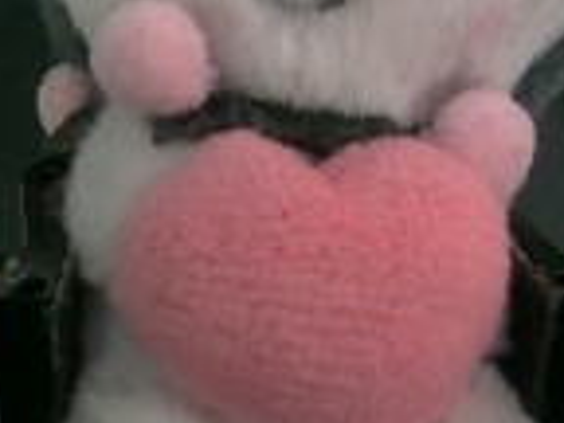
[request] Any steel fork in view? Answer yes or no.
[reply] no
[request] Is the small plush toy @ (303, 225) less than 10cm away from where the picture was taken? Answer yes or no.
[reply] yes
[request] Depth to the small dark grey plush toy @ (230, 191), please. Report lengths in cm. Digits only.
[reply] not found
